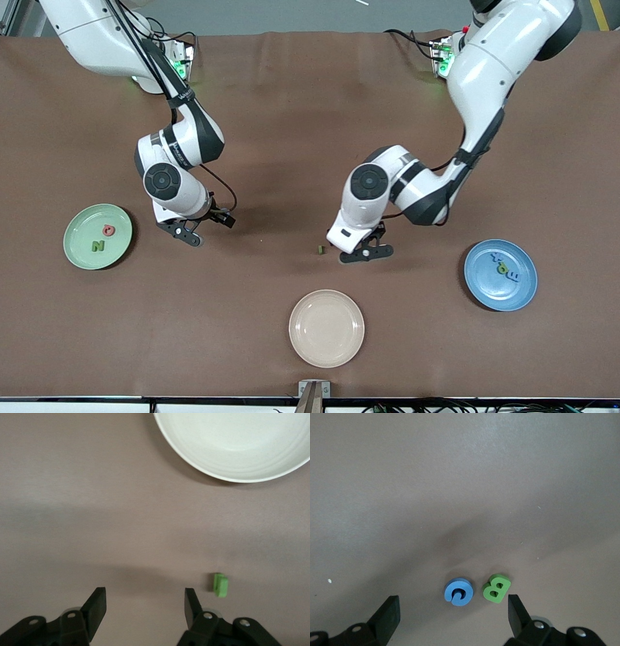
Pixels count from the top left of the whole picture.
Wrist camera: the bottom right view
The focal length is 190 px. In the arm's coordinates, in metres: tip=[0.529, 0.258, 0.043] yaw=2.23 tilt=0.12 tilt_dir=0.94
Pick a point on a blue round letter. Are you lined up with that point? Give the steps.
Blue round letter: pixel (457, 591)
Going straight down, the gripper lands at: (454, 573)
Gap right in the picture ≈ 0.002 m
Gap up in the picture ≈ -0.020 m
Picture right, in the arm's axes = (cos(yaw), sin(yaw)) = (cos(2.23), sin(2.23)) = (-0.612, 0.790)
Picture up, in the arm's axes = (-sin(yaw), cos(yaw)) = (-0.790, -0.612)
Move = gap right · picture right + gap up · picture up = 0.002 · (-0.612, 0.790) + (-0.020) · (-0.790, -0.612) = (0.015, 0.014) m
Goal = tip + move = (0.529, 0.258) + (0.015, 0.014) = (0.544, 0.272) m
Distance to move = √(0.015² + 0.014²) = 0.021 m
Lined up (within 0.02 m)? 0.021 ≥ 0.02, so no
